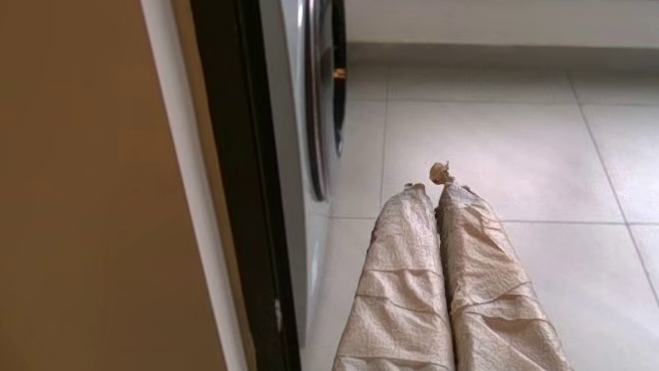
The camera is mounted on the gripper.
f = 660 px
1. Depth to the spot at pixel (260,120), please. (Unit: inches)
It's 23.8 in away.
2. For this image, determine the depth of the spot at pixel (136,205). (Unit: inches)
The spot at pixel (136,205) sits about 21.7 in away.
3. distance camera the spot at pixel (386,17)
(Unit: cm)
The spot at pixel (386,17) sits about 237.0 cm away.
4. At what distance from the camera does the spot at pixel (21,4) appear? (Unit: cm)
Looks like 46.1 cm.
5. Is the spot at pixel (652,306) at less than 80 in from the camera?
yes
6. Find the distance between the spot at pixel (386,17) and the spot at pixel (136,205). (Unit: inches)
Just about 76.8 in.
